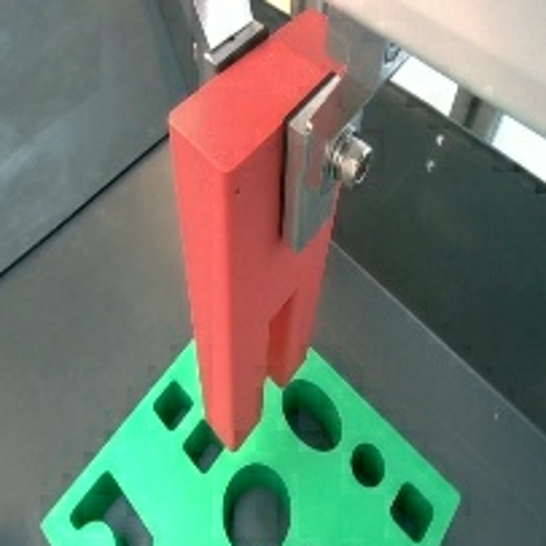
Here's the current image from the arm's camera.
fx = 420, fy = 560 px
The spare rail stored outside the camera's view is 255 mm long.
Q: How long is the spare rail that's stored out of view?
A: 255 mm
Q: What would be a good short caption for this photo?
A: Gripper holding a red block above a green shape board
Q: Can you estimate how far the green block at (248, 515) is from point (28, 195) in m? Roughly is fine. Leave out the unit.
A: 0.37
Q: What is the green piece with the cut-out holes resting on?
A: A dark grey surface
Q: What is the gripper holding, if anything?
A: A red block with a notch
